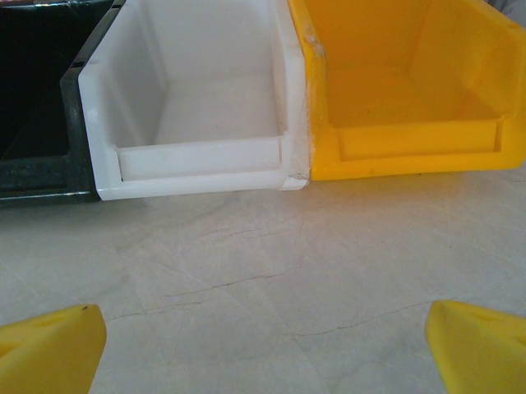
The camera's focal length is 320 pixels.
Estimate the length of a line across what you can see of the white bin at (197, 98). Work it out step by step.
True size ≈ 12.0 cm
Opposite edges: (82, 102), (305, 89)
Apparent size = √((305 - 82)² + (102 - 89)²) = 223 px
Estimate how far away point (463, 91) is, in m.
0.212
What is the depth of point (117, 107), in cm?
19.2
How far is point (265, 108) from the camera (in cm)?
27.7
